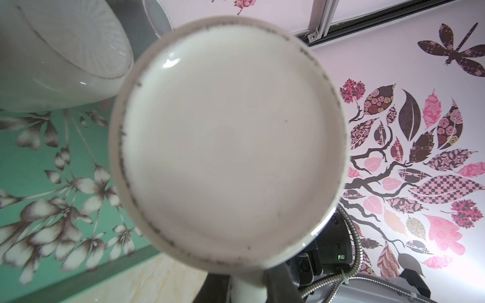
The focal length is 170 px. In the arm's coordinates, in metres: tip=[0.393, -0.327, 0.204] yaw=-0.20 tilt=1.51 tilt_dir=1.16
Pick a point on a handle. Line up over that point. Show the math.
Handle: at (249, 289)
Where the gripper would land: (15, 275)
Gap right in the picture ≈ -0.012 m (measured in the arm's xy plane; from this camera angle, the point appears right of the landing spot)
Gap up in the picture ≈ -0.023 m
Picture right, in the arm's axes = (cos(yaw), sin(yaw)) = (cos(-0.20), sin(-0.20)) = (0.980, -0.199)
Picture up, in the arm's axes = (-sin(yaw), cos(yaw)) = (0.199, 0.980)
Move = gap right × picture right + gap up × picture up = -0.012 × (0.980, -0.199) + (-0.023) × (0.199, 0.980) = (-0.016, -0.020) m
Goal = tip + move = (0.393, -0.327) + (-0.016, -0.020) = (0.377, -0.347) m
Distance to move = √((-0.016)² + (-0.020)²) = 0.026 m
Lined up already (within 0.02 m)? 0.026 ≥ 0.02, so no
